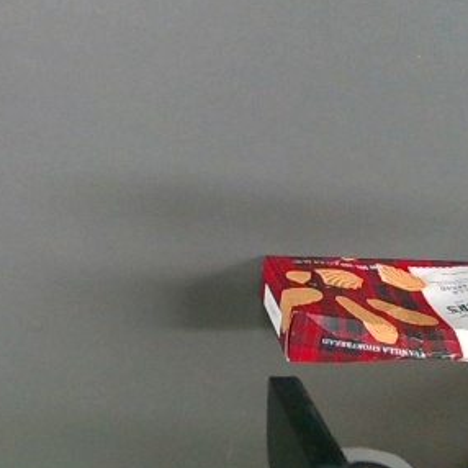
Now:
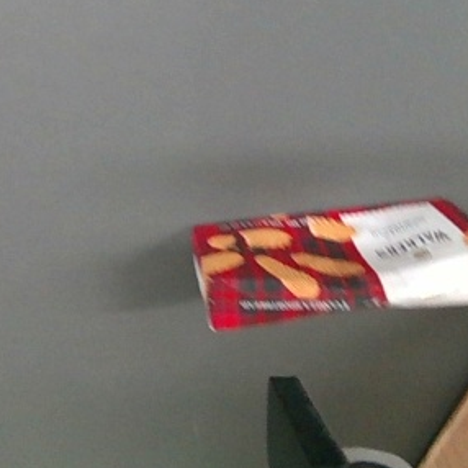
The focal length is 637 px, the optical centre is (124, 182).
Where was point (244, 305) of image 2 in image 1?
[324, 341]
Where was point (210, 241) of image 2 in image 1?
[288, 274]
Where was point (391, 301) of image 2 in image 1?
[465, 356]
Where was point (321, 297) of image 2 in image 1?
[399, 343]
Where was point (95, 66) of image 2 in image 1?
[201, 87]
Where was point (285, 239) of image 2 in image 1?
[358, 282]
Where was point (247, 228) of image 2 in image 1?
[320, 266]
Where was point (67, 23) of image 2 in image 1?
[182, 42]
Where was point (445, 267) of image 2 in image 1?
out of view
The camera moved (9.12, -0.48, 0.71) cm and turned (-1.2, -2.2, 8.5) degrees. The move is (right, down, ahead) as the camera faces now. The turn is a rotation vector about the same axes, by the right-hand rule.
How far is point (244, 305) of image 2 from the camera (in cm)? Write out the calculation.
Same point in image 1: (324, 341)
Lens distortion: small
Corrected for the turn = (324, 341) rotated by (1.2, 2.2, -8.5) degrees = (371, 296)
Shift in x = 371 - 244 = 127 px
Pixels from centre = 371 - 124 = 247 px
Depth = (focal length · move right - pixels from centre · move ahead) / shift = (637 · 9.12 - 247 · 0.71) / 127 = (5809.44 - 175.37) / 127 = 5634.07 / 127 = 44.4 cm
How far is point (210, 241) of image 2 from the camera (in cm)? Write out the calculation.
Same point in image 1: (288, 274)
Lens distortion: small
Corrected for the turn = (288, 274) rotated by (1.2, 2.2, -8.5) degrees = (325, 234)
Shift in x = 325 - 210 = 115 px
Pixels from centre = 325 - 124 = 201 px
Depth = (focal length · move right - pixels from centre · move ahead) / shift = (637 · 9.12 - 201 · 0.71) / 115 = (5809.44 - 142.71) / 115 = 5666.73 / 115 = 49.3 cm
